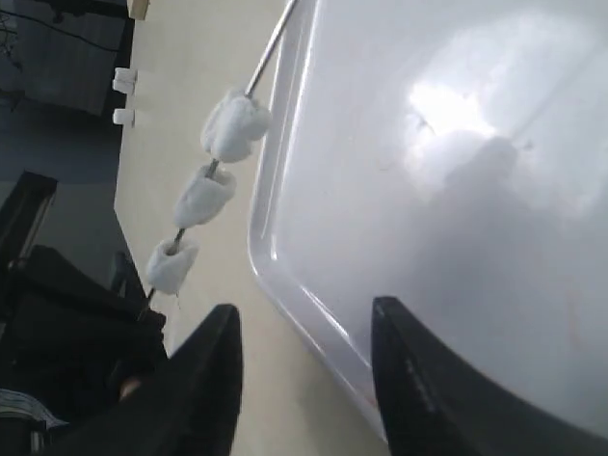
From the lens, pixel column 152, row 67 is about 57.0 centimeters away.
Of pixel column 352, row 378 and pixel column 174, row 126, the one sitting further away is pixel column 174, row 126.
From the viewpoint of this photo, pixel column 283, row 187 is 27.3 centimeters away.
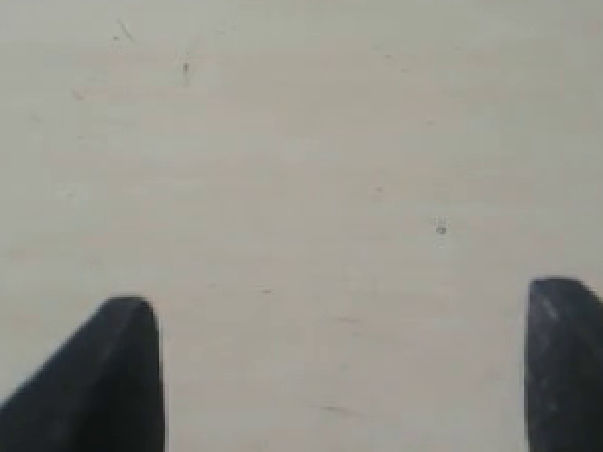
From the lens, pixel column 500, row 389 is about 35.6 centimeters away.
Of pixel column 106, row 49 and pixel column 386, row 161, the one sitting further away is pixel column 106, row 49.
From the viewpoint of this photo, pixel column 80, row 184 is 45.4 centimeters away.
